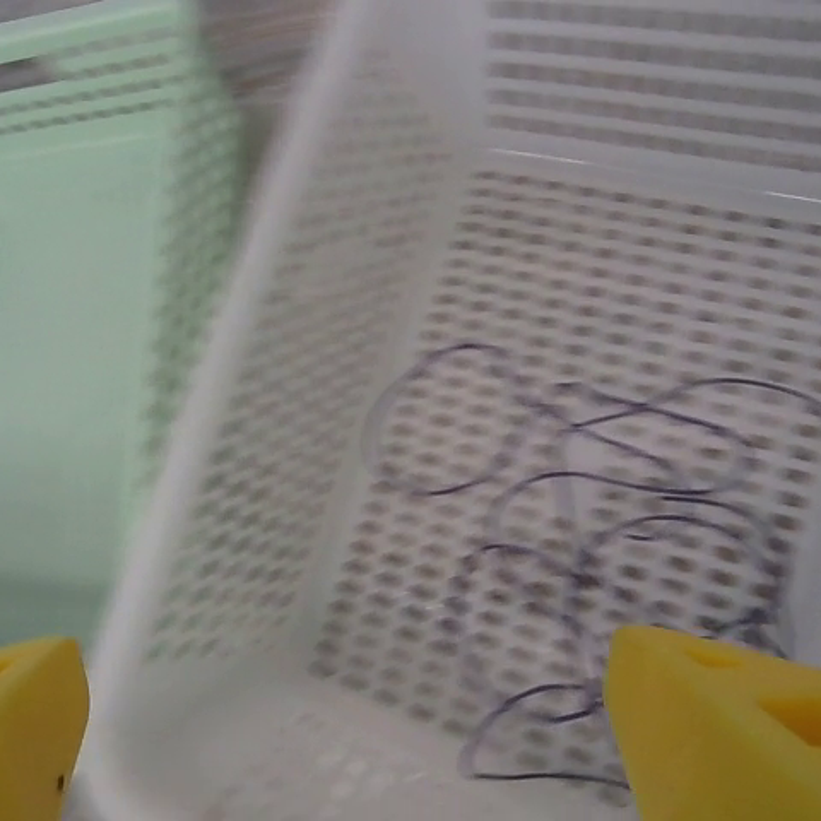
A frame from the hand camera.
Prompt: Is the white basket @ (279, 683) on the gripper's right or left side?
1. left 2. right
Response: 1.

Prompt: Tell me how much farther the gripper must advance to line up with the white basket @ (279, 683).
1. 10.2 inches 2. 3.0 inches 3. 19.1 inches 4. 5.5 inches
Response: 4.

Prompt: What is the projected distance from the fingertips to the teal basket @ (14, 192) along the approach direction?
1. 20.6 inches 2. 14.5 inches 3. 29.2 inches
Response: 2.

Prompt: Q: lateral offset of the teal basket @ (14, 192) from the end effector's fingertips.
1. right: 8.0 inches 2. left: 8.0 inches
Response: 2.

